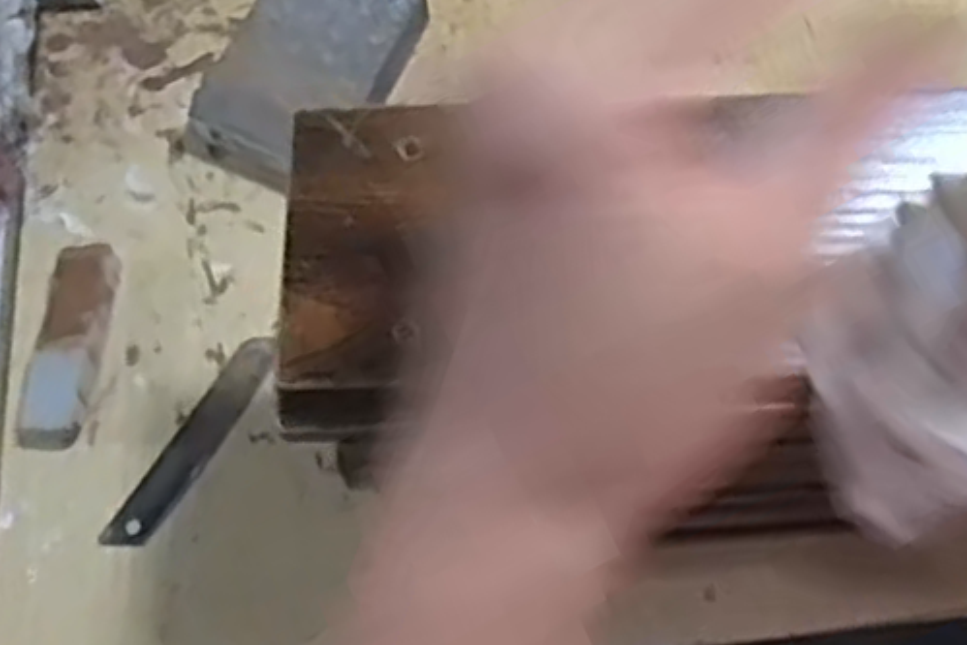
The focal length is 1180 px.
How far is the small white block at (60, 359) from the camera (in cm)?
48.3
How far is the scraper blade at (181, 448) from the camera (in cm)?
47.3
